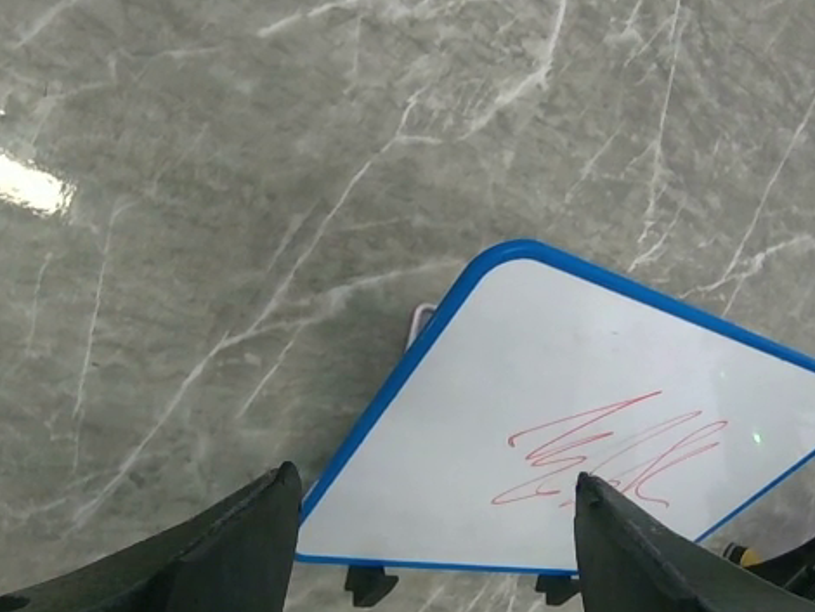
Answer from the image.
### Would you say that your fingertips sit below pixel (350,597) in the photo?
no

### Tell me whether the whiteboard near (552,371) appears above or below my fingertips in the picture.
above

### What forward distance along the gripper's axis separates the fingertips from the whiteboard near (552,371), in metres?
0.116 metres

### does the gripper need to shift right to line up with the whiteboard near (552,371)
yes

